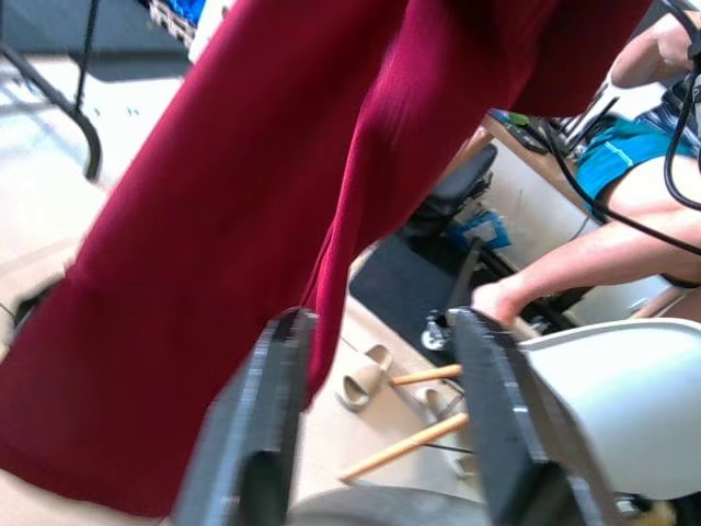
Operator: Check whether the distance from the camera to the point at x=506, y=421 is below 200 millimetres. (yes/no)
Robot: yes
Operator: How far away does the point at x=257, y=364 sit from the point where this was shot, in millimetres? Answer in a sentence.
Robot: The point at x=257, y=364 appears at a camera distance of 83 millimetres.
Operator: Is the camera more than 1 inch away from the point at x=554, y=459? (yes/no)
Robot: yes
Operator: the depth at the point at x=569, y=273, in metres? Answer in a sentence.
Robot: The camera sees the point at x=569, y=273 at a depth of 0.881 metres.
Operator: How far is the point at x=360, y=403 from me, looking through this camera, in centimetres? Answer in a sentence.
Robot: The range from the camera to the point at x=360, y=403 is 101.2 centimetres.
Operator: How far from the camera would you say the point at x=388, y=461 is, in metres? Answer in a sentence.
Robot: The distance between the lens and the point at x=388, y=461 is 0.866 metres.
